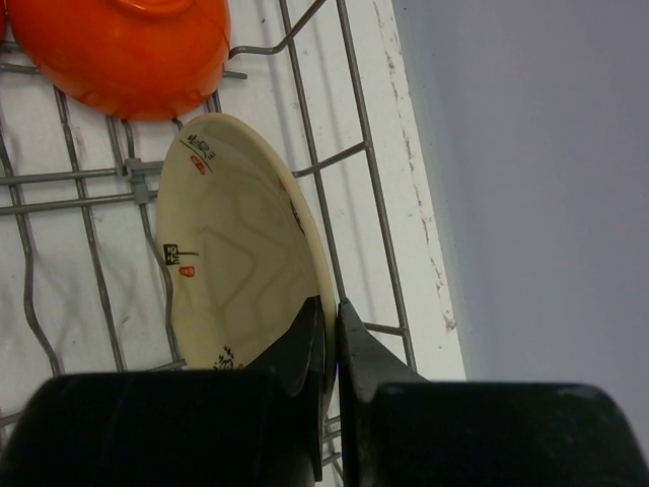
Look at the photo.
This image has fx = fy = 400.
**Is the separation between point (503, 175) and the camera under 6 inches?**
No.

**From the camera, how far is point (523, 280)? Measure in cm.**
I'd say 33.8 centimetres.

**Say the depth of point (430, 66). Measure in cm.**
Somewhere near 36.5 centimetres.

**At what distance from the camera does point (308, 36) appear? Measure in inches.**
11.8 inches.

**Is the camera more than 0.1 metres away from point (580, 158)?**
Yes.

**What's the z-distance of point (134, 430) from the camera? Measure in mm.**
31 millimetres or so.

